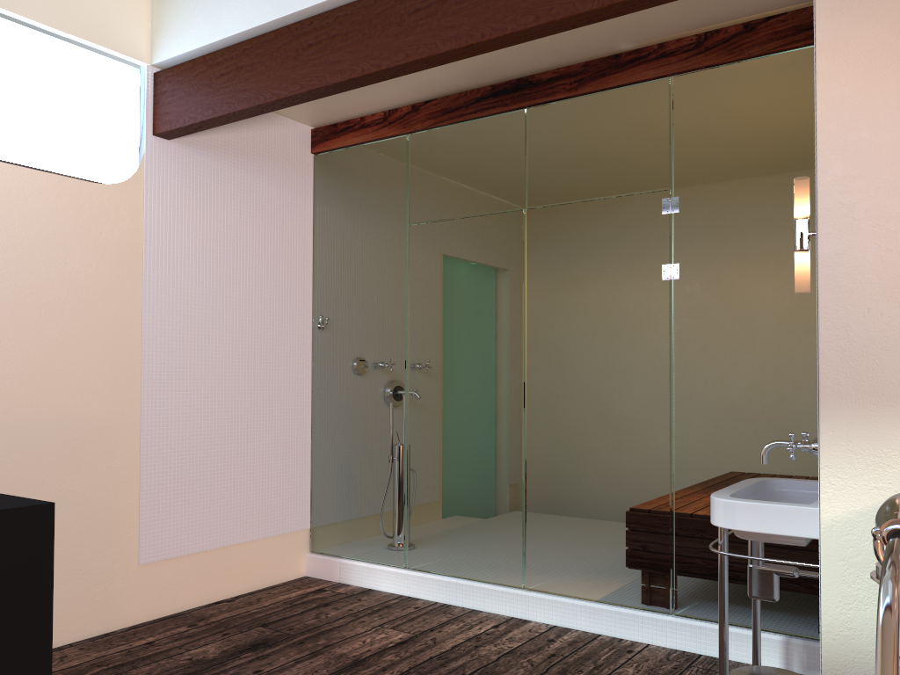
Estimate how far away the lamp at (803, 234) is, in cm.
221.9
